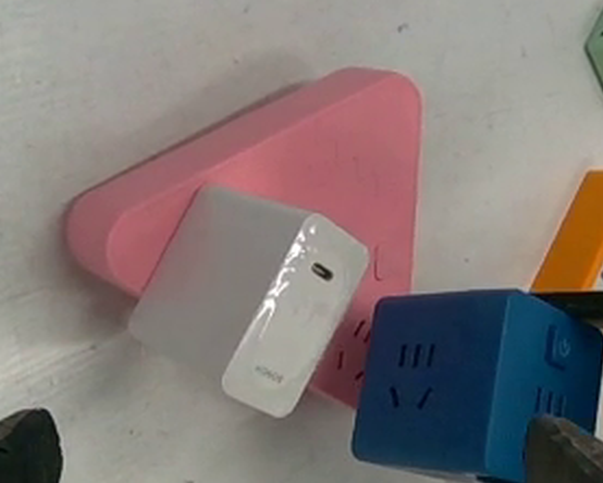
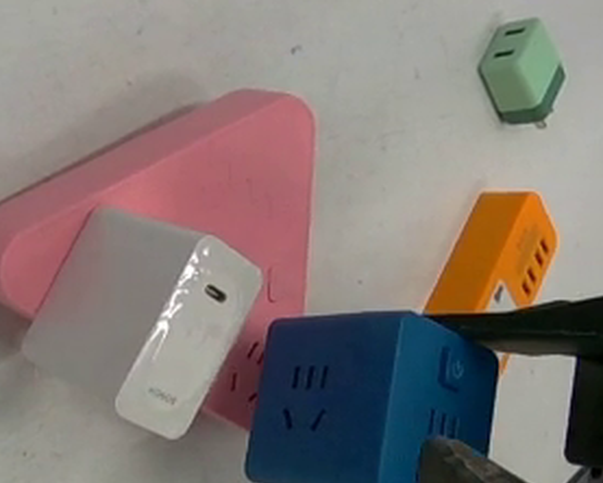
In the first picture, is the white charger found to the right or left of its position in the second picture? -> Right
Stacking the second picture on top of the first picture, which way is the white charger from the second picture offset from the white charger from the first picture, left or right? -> Left
